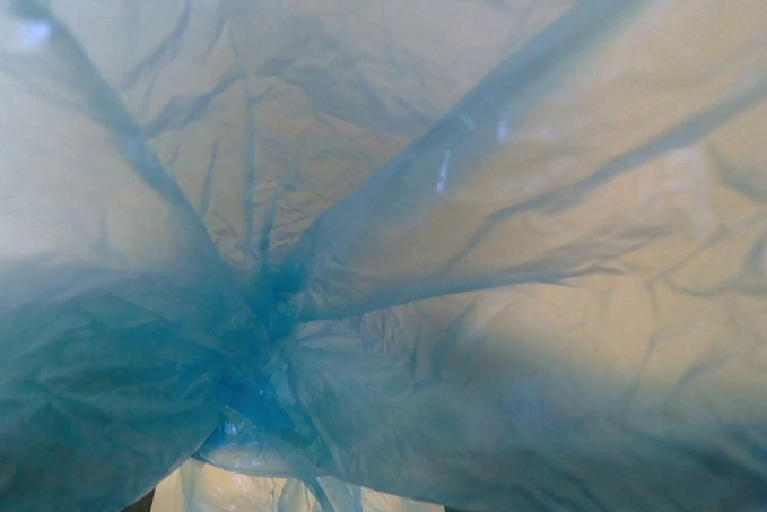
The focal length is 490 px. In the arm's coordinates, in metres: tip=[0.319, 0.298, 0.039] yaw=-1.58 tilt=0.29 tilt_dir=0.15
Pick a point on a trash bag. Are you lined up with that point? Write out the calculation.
Trash bag: at (337, 234)
Where the gripper would land: (301, 292)
Offset right in the image ~ 0.011 m
Offset up in the image ~ 0.018 m
Image right, in the arm's axes = (cos(yaw), sin(yaw)) = (cos(-1.58), sin(-1.58)) = (-0.009, -1.000)
Image up, in the arm's axes = (-sin(yaw), cos(yaw)) = (1.000, -0.009)
Move = offset right * image right + offset up * image up = 0.011 * (-0.009, -1.000) + 0.018 * (1.000, -0.009) = (0.018, -0.011) m
New position = tip + move = (0.319, 0.298) + (0.018, -0.011) = (0.337, 0.287) m
Length of the move = sqrt(0.018**2 + (-0.011)**2) = 0.021 m
Lined up (within 0.02 m)? 0.021 >= 0.02, so no
